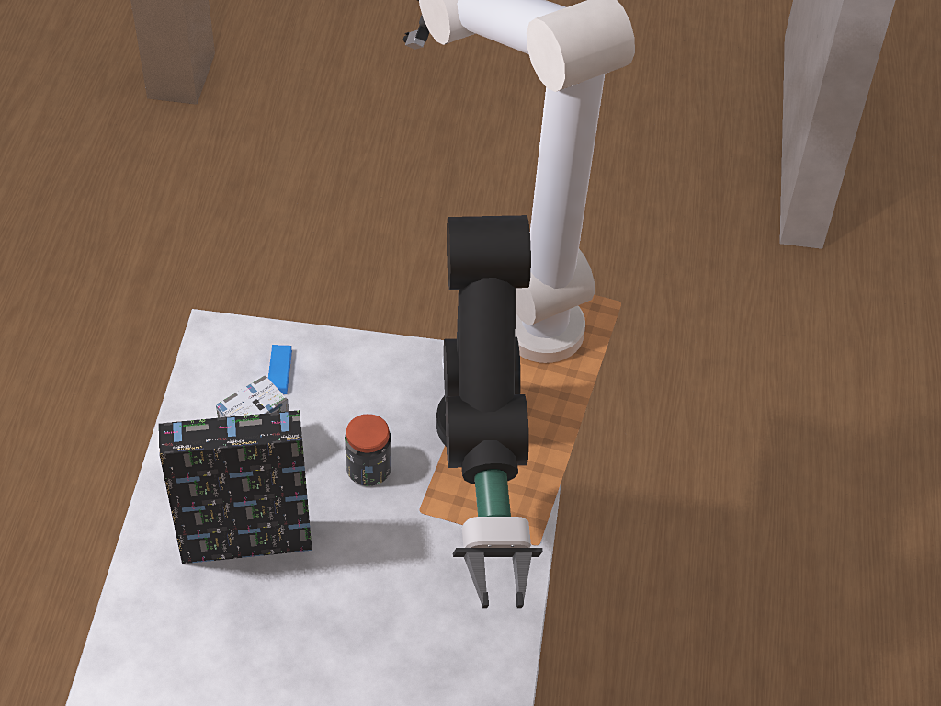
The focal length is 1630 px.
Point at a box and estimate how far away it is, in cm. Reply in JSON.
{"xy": [236, 485], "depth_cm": 239.6}
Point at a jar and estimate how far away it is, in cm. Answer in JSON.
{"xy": [368, 449], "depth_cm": 256.1}
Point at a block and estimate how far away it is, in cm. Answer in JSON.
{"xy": [280, 367], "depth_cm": 276.4}
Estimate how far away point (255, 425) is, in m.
2.346
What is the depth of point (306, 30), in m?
4.695
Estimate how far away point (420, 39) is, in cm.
277.0
